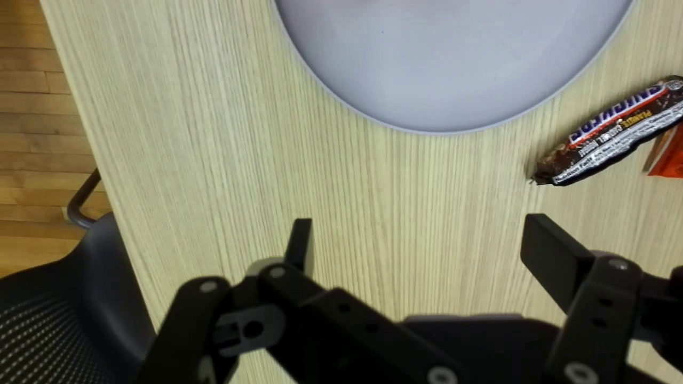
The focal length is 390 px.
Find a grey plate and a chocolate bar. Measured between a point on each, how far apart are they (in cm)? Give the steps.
Grey plate: at (439, 65), depth ≈ 30.9 cm
Chocolate bar: at (629, 124), depth ≈ 30.4 cm
Difference in the image plane ≈ 15.4 cm
Depth difference = 30.9 - 30.4 = 0.5 cm
Distance = sqrt(difference in the image plane^2 + depth difference^2) = sqrt(15.4^2 + 0.5^2) = 15.4 cm
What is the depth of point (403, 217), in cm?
36.8
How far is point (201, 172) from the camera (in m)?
0.36
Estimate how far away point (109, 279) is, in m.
0.72
